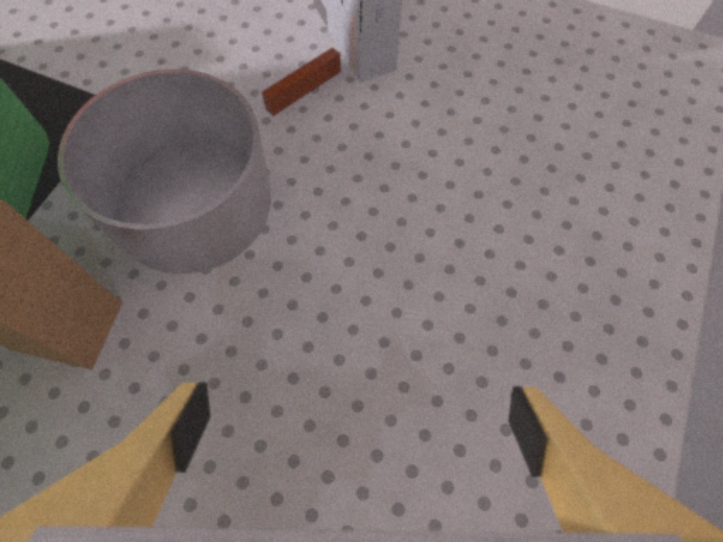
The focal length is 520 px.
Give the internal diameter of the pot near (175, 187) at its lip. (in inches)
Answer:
roughly 3.8 inches
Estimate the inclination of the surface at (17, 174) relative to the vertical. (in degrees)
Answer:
roughly 0°
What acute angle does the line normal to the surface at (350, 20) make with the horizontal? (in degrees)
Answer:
roughly 0°
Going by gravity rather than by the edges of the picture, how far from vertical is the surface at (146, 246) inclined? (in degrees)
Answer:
roughly 3°
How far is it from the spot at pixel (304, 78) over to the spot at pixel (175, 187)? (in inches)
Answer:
roughly 4.4 inches
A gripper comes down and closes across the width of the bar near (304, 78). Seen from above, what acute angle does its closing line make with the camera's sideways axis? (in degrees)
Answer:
roughly 48°
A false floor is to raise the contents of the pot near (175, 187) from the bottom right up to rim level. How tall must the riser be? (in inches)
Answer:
roughly 2.2 inches
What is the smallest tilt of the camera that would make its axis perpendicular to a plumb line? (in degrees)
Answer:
roughly 65°
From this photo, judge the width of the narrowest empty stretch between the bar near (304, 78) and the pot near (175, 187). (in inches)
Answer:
roughly 1.3 inches
